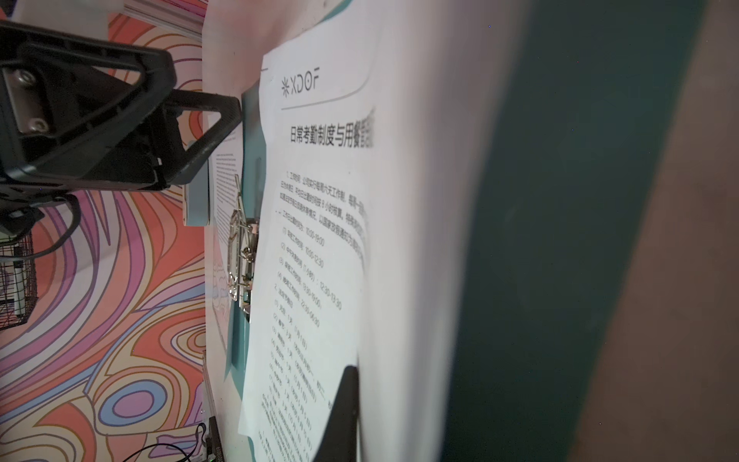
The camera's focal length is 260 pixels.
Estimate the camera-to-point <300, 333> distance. 144 millimetres.
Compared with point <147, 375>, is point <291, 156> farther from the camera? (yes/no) No.
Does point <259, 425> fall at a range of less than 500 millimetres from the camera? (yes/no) Yes.
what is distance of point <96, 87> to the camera 153 millimetres.
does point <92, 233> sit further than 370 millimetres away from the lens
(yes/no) Yes.
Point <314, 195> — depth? 127 millimetres.
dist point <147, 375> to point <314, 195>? 760 millimetres.
